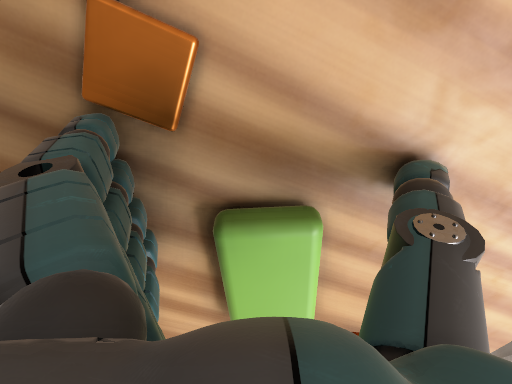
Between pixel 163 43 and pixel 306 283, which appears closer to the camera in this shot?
pixel 163 43

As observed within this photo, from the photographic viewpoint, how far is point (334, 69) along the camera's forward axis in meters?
0.143

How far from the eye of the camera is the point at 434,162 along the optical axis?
16.0 centimetres

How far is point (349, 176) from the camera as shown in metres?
0.179

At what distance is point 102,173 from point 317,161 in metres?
0.121

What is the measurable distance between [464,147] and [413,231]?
0.327 ft

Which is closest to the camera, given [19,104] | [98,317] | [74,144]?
[98,317]

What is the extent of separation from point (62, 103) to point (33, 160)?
0.077 meters

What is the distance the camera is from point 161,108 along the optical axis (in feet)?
0.481

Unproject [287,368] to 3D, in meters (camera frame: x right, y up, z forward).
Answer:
(0.003, -0.018, 0.028)

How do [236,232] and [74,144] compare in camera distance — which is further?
[236,232]

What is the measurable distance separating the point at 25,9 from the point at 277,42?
0.123 m

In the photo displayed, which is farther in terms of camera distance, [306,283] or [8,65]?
[306,283]

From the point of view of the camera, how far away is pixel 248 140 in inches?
6.51

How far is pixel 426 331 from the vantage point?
7.3cm

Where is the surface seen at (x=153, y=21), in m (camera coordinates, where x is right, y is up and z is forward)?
(-0.048, 0.080, 0.125)

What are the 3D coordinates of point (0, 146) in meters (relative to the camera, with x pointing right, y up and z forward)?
(-0.160, 0.029, 0.168)

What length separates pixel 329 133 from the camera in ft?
0.534

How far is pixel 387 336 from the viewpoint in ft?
0.250

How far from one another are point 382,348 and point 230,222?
114 millimetres

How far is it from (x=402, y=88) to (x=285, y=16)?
0.075 metres

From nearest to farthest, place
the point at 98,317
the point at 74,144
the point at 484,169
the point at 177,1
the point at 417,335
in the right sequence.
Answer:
the point at 98,317 → the point at 417,335 → the point at 74,144 → the point at 177,1 → the point at 484,169

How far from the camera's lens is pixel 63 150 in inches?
3.94
